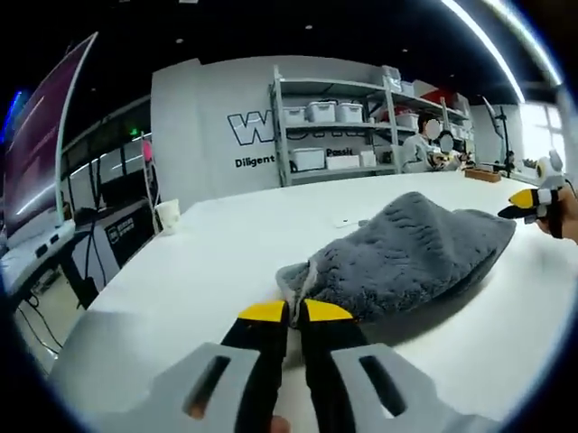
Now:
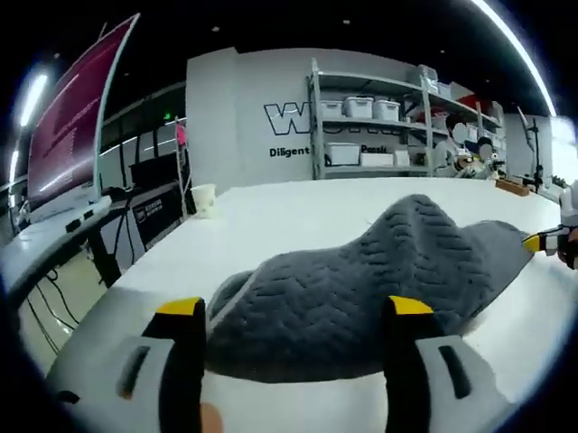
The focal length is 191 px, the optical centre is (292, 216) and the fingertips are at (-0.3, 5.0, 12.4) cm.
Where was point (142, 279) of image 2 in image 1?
[116, 301]
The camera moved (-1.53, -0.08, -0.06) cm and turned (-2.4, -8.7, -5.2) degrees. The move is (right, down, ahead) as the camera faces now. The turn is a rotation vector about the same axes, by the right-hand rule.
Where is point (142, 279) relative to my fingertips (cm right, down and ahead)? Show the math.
Same point in image 1: (116, 301)
Lens distortion: too large to triangulate
Depth by eye: about 21.9 cm
Right of the camera: about -23.7 cm
Down from the camera: about 9.9 cm
Offset = (right, down, depth) - fingertips = (-23.7, 9.9, 21.9) - (-0.3, 5.0, 12.4) = (-23.4, 4.9, 9.5) cm
Would closing now pinch that exact spot? no
